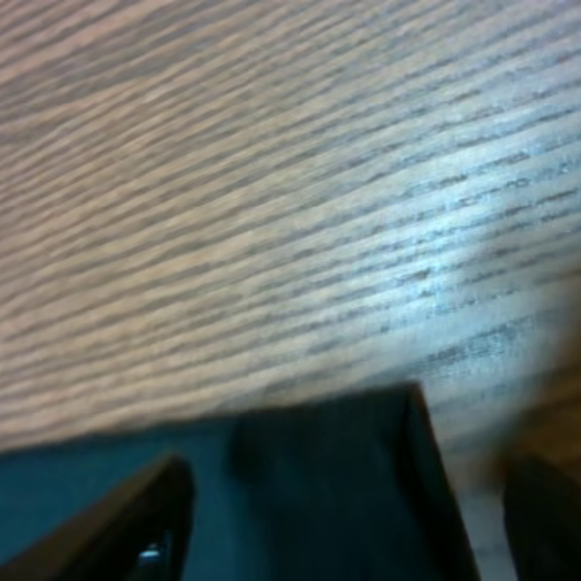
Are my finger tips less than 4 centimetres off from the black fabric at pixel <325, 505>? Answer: yep
